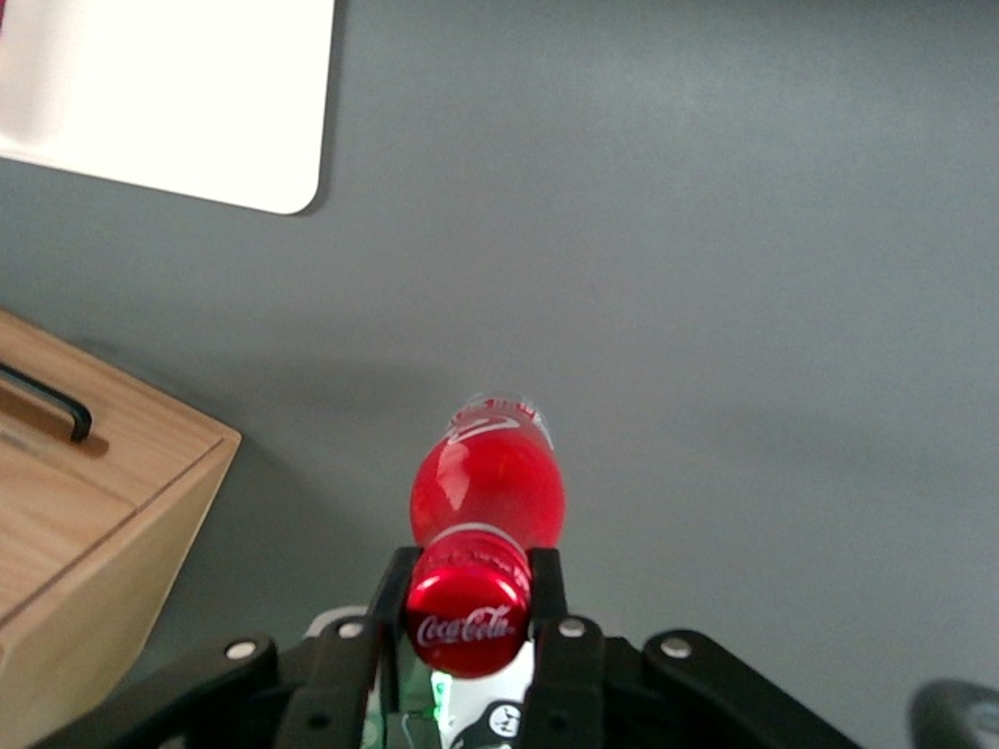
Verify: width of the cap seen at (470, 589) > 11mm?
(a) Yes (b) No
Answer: a
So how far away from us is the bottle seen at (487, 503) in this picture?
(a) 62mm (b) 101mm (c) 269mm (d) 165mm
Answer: d
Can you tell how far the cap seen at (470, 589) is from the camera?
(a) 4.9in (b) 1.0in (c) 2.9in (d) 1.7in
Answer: a
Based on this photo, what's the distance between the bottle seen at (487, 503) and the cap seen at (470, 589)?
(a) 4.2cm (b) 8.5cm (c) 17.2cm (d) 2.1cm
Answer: a
